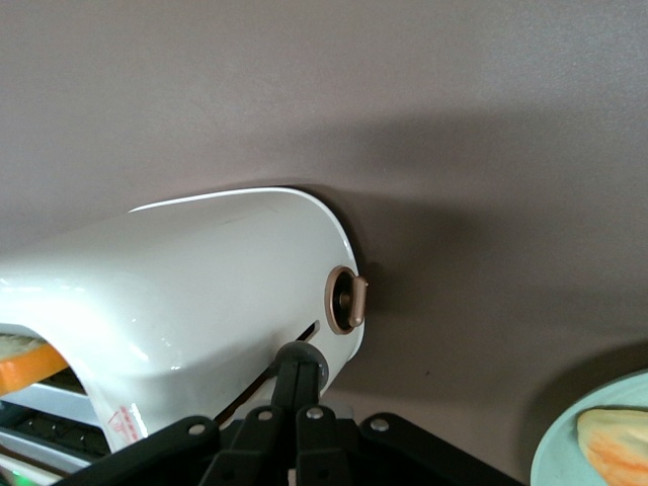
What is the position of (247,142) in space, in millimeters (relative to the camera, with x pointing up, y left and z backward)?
(72, 57, -275)

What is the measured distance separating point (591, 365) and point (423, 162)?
0.492ft

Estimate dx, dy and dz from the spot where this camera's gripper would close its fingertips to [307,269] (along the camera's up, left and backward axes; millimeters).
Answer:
(40, 1, -53)

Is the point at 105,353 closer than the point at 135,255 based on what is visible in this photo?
Yes

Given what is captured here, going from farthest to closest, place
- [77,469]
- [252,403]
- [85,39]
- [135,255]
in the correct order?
1. [85,39]
2. [77,469]
3. [135,255]
4. [252,403]

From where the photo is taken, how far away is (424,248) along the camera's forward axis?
9.55 inches

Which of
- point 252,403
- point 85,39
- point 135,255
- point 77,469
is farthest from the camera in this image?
point 85,39

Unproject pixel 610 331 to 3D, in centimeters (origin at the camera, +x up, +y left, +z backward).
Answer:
(-4.8, -15.3, -21.0)

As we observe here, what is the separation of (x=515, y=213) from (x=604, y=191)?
42 millimetres

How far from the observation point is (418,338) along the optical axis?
26.4 centimetres

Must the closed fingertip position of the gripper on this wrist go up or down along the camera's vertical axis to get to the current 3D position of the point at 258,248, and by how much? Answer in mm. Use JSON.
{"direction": "up", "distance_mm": 51}

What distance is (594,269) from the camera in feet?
0.672

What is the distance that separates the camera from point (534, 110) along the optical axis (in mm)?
195

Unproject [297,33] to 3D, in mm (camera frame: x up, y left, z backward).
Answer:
(128, 19, -236)

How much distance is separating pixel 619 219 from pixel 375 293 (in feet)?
0.470

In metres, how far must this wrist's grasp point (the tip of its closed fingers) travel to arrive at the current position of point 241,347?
0.028

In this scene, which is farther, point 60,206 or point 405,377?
point 60,206

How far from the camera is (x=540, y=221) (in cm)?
20.9

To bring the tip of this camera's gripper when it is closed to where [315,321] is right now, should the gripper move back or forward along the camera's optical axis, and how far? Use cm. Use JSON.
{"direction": "forward", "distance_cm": 5.3}

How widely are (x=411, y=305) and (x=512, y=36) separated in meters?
0.162

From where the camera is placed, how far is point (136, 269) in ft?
0.497

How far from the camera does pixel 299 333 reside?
19.1 centimetres

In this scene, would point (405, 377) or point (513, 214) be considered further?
point (405, 377)

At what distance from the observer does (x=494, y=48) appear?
19.4 cm

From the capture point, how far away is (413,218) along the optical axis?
0.787 feet

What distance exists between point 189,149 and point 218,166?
29mm

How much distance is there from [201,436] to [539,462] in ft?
0.714
